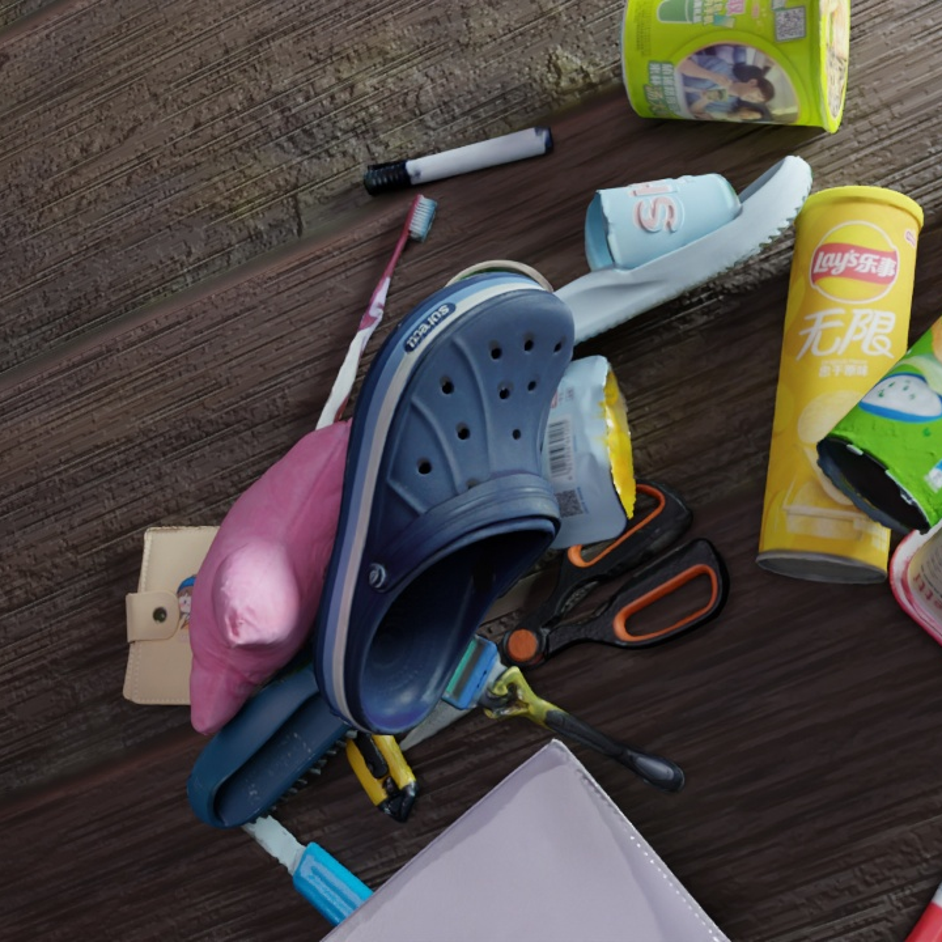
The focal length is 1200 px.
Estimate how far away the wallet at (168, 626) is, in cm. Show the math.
Opposite edges: (177, 526), (148, 705)
Actual size parallel to the image plane: about 11.6 cm
Size in pixels = sqrt((177 - 148)^2 + (705 - 526)^2) = 181 px
Distance from the camera = focal length * actual size / size in pixels = 1200 * 11.6 / 181 = 76.9 cm
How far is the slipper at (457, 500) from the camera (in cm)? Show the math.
Opposite edges: (492, 270), (407, 731)
Actual size parallel to the image plane: about 23.9 cm
Size in pixels = sqrt((492 - 407)^2 + (731 - 270)^2) = 469 px
Distance from the camera = focal length * actual size / size in pixels = 1200 * 23.9 / 469 = 61.2 cm
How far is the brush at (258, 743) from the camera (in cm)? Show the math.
Opposite edges: (195, 814), (324, 698)
Actual size parallel to the image plane: about 10.0 cm
Size in pixels = sqrt((324 - 195)^2 + (814 - 698)^2) = 173 px
Distance from the camera = focal length * actual size / size in pixels = 1200 * 10.0 / 173 = 69.4 cm
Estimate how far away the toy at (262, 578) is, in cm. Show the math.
Opposite edges: (294, 446), (222, 727)
Actual size parallel to the image plane: about 15.8 cm
Size in pixels = sqrt((294 - 222)^2 + (727 - 446)^2) = 290 px
Distance from the camera = focal length * actual size / size in pixels = 1200 * 15.8 / 290 = 65.4 cm
